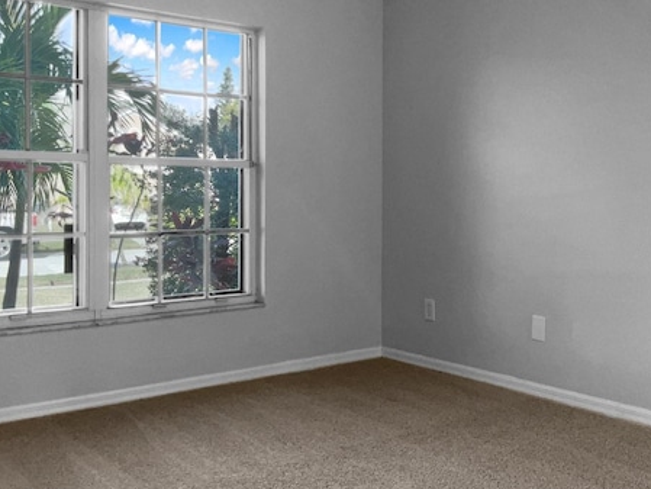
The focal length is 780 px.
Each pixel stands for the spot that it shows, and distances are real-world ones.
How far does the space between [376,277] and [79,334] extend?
1.93 m

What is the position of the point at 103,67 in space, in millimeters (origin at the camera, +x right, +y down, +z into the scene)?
(-1114, -891, 3951)

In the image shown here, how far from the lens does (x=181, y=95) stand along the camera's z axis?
427cm

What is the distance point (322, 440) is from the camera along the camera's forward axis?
3408 millimetres

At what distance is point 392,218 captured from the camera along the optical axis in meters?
4.98

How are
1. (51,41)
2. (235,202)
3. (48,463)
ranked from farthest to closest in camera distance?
(235,202) → (51,41) → (48,463)

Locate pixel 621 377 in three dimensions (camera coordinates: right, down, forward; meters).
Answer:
(1.43, 0.65, 3.72)

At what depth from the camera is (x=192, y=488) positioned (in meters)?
2.87

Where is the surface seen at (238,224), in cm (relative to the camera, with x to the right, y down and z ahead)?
(-50, -12, 455)

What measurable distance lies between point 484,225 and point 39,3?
258 cm

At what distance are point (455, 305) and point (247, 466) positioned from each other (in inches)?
75.2

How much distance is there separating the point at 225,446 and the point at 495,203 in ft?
6.59

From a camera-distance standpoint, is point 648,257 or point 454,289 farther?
point 454,289

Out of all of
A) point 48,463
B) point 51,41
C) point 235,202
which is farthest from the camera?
point 235,202

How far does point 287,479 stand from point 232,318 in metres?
1.61

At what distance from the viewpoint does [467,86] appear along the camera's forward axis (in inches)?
175

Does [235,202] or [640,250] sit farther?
[235,202]

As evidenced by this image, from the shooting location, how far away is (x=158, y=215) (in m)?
4.22

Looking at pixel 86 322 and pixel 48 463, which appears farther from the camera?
pixel 86 322

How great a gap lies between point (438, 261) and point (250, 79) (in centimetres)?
156

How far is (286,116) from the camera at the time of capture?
15.0 feet

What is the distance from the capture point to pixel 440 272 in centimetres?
468

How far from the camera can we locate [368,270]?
5.00 m
